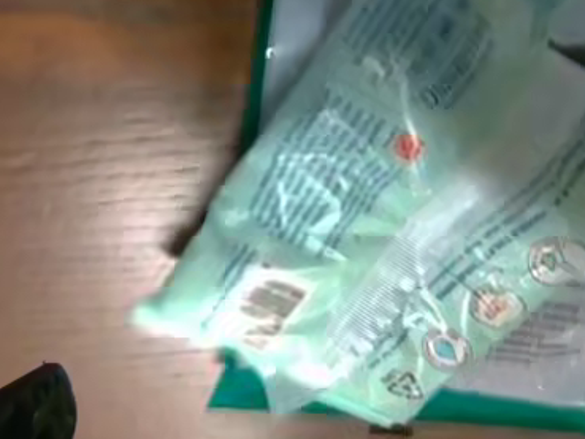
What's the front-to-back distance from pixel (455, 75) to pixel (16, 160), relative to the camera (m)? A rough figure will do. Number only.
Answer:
0.05
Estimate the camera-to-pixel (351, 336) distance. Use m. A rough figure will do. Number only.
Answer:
0.13
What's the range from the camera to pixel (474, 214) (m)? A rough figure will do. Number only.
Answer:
0.11
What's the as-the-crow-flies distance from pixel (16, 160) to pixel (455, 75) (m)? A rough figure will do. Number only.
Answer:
0.12
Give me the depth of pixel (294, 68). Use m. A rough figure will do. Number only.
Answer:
0.12
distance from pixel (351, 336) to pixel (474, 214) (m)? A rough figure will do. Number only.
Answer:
0.05
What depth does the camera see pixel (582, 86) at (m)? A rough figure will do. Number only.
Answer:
0.09
